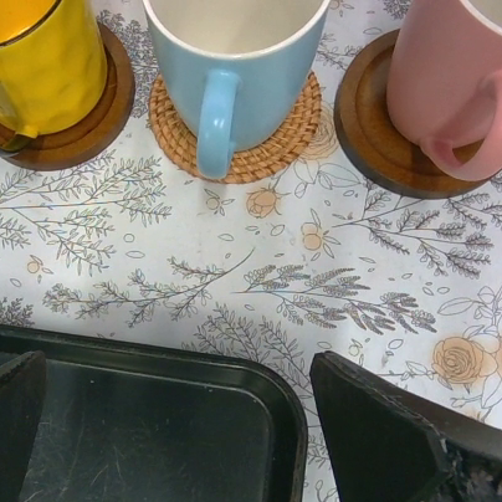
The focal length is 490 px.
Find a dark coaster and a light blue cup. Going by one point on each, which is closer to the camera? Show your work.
Dark coaster: at (384, 155), depth ≈ 28.2 cm
Light blue cup: at (235, 59), depth ≈ 19.3 cm
Depths: 19.3 < 28.2
Answer: light blue cup
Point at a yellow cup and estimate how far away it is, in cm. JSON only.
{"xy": [29, 61], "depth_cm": 23.5}
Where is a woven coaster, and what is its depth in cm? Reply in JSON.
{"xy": [269, 158], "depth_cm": 29.3}
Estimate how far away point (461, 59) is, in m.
0.204
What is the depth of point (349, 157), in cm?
29.3
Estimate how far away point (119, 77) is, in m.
0.306
